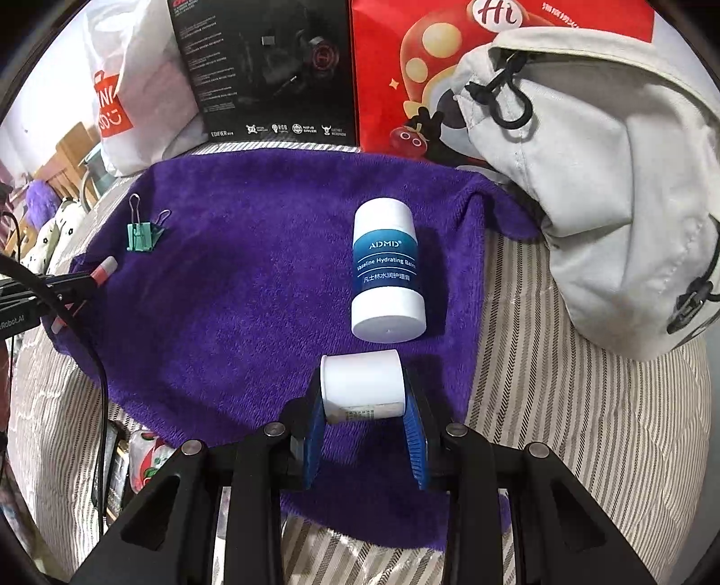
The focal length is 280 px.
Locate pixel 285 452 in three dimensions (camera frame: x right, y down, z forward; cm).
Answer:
(-2.3, 4.1, 6.8)

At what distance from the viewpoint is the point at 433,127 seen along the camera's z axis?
0.595 feet

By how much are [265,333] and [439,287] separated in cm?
10.6

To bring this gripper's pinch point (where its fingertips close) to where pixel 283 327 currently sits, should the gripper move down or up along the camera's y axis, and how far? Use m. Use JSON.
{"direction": "up", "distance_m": 0.025}

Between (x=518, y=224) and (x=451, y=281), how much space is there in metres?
0.076

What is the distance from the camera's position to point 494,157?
120 millimetres

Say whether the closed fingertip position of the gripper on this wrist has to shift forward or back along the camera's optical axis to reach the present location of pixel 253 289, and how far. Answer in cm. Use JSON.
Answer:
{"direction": "forward", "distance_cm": 3.7}

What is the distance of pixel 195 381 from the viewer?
0.139 meters

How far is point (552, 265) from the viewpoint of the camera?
152mm

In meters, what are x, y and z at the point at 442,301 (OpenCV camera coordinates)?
(0.044, -0.003, 0.156)

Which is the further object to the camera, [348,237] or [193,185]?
[193,185]

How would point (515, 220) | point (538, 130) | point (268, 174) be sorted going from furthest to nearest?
point (268, 174) > point (515, 220) > point (538, 130)

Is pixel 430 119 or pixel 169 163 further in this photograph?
pixel 169 163

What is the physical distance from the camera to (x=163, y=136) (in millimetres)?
235

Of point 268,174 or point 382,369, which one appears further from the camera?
point 268,174

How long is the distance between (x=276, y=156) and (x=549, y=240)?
21.0cm

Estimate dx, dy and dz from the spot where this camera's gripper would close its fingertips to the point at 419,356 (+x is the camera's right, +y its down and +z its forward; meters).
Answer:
(0.027, -0.010, 0.013)

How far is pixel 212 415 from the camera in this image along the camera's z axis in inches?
5.08

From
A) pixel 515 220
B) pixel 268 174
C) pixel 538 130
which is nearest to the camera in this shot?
pixel 538 130

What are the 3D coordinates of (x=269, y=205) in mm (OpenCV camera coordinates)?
(-77, -81, 201)

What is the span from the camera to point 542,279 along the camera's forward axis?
0.169 metres

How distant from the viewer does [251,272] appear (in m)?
0.173

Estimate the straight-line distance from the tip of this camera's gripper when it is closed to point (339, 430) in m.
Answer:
0.028

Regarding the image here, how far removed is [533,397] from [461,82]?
0.646ft

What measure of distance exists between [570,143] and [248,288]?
201 mm

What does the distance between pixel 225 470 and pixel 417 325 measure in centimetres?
9.7

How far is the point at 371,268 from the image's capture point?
0.130 metres
